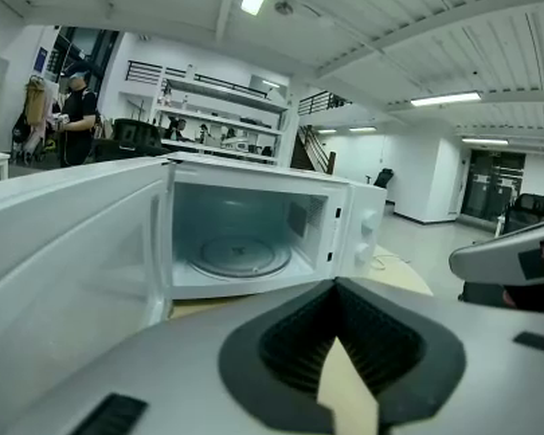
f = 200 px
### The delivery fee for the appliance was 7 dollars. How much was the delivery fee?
7 dollars

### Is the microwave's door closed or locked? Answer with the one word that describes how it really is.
open

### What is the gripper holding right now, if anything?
nothing

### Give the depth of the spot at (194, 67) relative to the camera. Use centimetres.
242.2 centimeters.

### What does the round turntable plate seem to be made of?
It seems to be made of clear glass.

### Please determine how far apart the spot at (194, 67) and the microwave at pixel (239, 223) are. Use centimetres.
291.1 centimeters.

